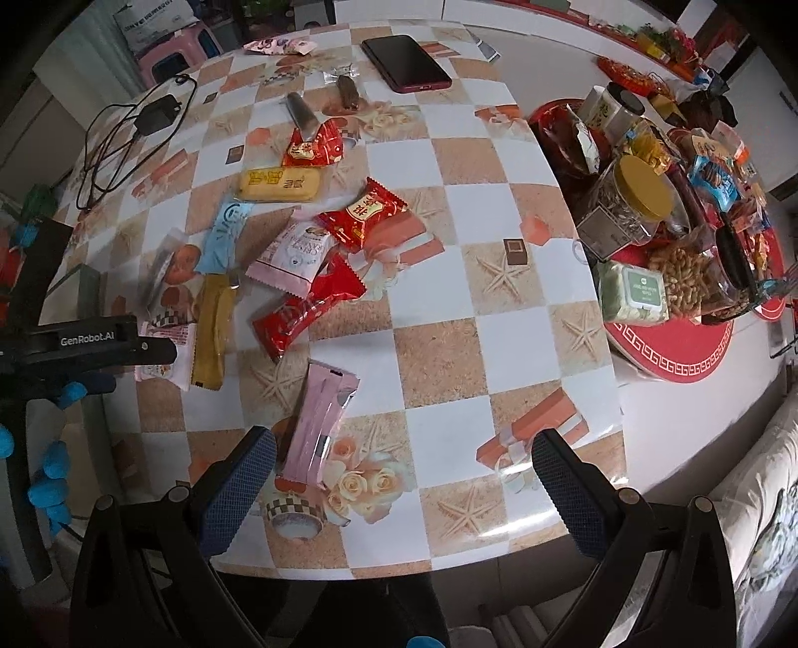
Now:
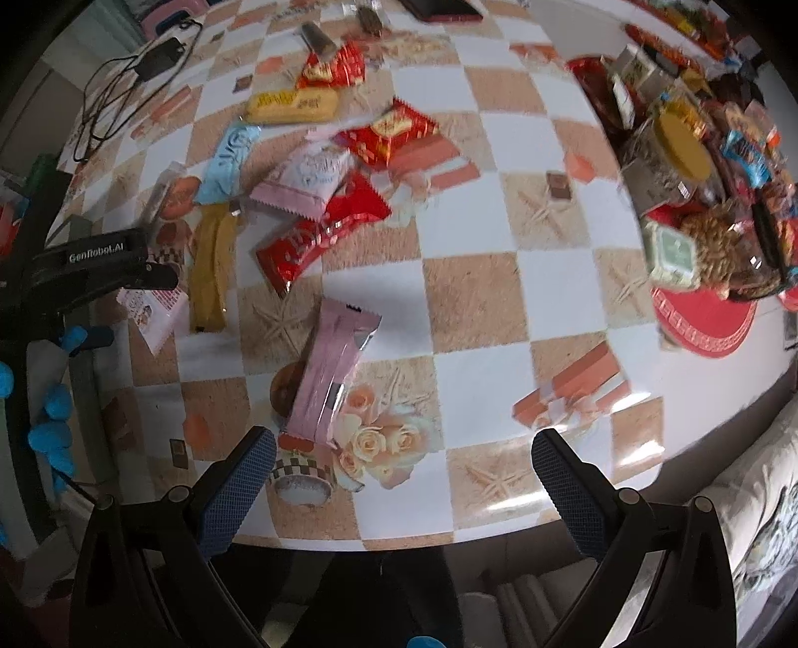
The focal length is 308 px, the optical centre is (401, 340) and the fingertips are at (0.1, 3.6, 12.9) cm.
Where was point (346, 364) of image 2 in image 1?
[331, 419]
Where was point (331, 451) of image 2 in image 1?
[321, 492]
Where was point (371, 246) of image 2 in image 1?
[350, 318]
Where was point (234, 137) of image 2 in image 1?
[229, 212]
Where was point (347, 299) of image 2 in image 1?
[331, 365]
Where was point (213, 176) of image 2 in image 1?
[211, 248]
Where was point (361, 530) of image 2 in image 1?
[349, 559]
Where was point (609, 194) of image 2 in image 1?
[565, 252]
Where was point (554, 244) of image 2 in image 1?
[511, 307]
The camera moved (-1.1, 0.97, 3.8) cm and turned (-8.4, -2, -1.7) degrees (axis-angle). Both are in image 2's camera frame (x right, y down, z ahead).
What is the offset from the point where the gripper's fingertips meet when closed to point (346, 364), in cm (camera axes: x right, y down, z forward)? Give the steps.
In image 1: (331, 419)
Lens distortion: small
Corrected for the turn = (331, 419) rotated by (8.4, 2, 1.7) degrees = (342, 370)
Shift in y = 370 - 364 = 6 px, too small to triangulate
Depth by eye ≈ 20.2 cm
Right of the camera = (x - centre x) * depth / focal length = (346 - 401) * 20.2 / 308 = -3.6 cm
Down from the camera = (y - centre y) * depth / focal length = (364 - 340) * 20.2 / 308 = 1.6 cm
From the fingertips = (right, down, depth) - fingertips = (-3.6, 1.6, 20.2) - (0.1, 3.6, 12.9) = (-3.7, -2.0, 7.3) cm
Between the fingers? no
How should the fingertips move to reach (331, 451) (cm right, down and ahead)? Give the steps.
In image 1: (321, 492)
Lens distortion: too large to triangulate
Depth by eye ≈ 20.0 cm
Right of the camera ≈ -4.8 cm
Down from the camera ≈ 7.7 cm
From the fingertips = (right, down, depth) - fingertips = (-4.8, 7.7, 20.0) - (0.1, 3.6, 12.9) = (-4.9, 4.1, 7.1) cm
Between the fingers? no
